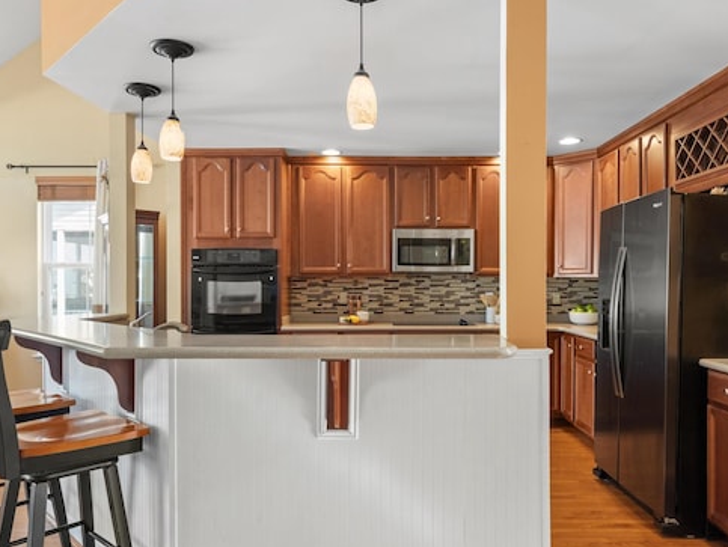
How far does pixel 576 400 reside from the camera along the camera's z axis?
409 cm

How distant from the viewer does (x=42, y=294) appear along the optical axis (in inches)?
207

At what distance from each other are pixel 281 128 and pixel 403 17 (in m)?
1.83

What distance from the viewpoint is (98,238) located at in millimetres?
3412

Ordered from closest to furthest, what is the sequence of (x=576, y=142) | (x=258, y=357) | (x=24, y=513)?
(x=258, y=357) < (x=24, y=513) < (x=576, y=142)

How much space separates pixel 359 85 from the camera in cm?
184

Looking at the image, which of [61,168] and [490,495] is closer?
[490,495]

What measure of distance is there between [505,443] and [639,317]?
1321 mm

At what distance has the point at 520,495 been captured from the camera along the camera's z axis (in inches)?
72.1

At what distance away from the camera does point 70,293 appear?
5.36m

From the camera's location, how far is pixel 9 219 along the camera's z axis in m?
5.17

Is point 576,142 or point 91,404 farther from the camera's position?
point 576,142

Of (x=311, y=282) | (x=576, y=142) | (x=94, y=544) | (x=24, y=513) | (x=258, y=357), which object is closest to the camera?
(x=258, y=357)

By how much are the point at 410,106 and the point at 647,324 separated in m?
1.84

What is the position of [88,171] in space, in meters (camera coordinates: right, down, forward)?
(-2.55, -0.95, 5.19)

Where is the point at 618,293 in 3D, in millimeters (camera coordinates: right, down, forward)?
(1345, 104, 2901)

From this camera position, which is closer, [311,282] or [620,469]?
[620,469]

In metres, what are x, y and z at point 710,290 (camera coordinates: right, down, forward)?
(1.59, 0.08, 2.51)

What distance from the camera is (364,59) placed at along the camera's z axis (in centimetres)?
269

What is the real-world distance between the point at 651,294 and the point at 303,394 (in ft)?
5.86

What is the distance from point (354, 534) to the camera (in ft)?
6.05

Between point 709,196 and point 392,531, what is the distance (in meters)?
2.03

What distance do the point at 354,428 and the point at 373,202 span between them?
3.09m
